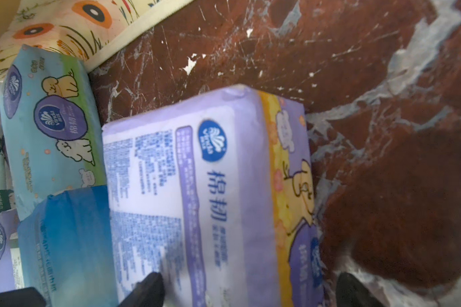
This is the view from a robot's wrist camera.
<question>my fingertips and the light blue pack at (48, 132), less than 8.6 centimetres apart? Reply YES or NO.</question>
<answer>NO</answer>
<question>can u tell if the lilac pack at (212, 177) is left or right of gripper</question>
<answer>Left</answer>
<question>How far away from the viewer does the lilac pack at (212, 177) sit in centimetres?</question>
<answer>Roughly 7.5 centimetres</answer>
